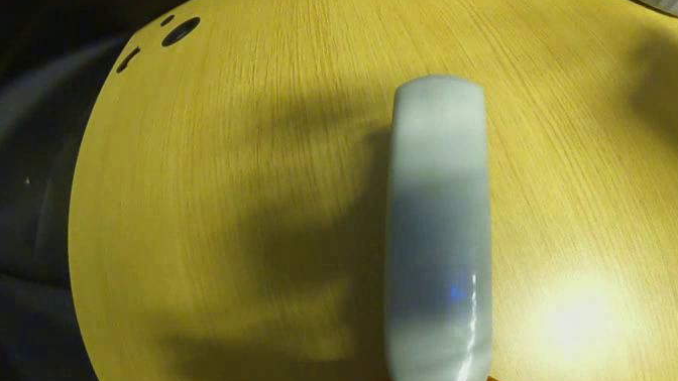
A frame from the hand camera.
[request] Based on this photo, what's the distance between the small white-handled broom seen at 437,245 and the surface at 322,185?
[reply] Approximately 9.9 centimetres.
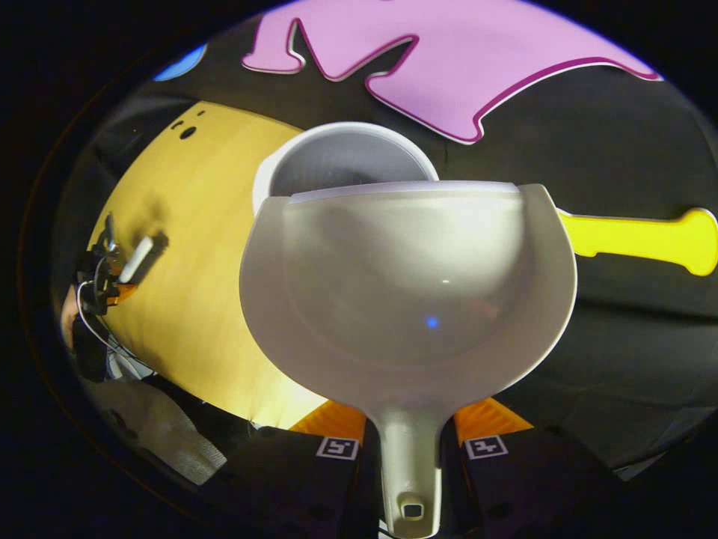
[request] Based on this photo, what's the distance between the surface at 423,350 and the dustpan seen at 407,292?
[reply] Approximately 4.6 centimetres.
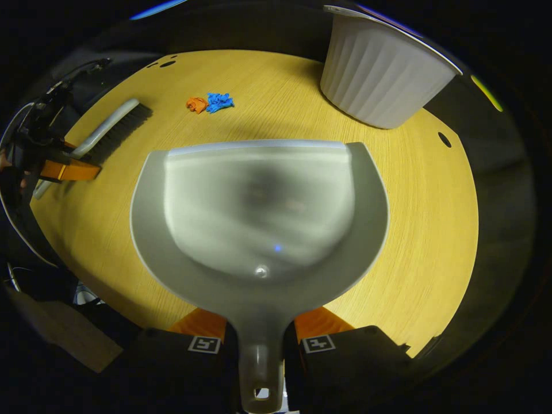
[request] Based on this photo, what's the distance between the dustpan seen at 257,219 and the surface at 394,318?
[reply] Approximately 25.8 centimetres.
